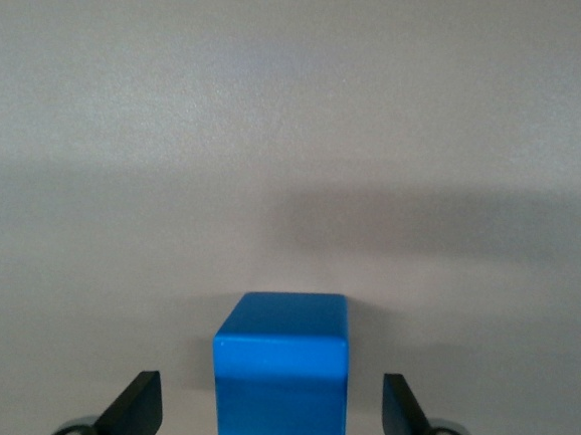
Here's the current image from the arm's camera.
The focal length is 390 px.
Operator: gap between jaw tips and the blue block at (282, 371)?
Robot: 3.0 cm
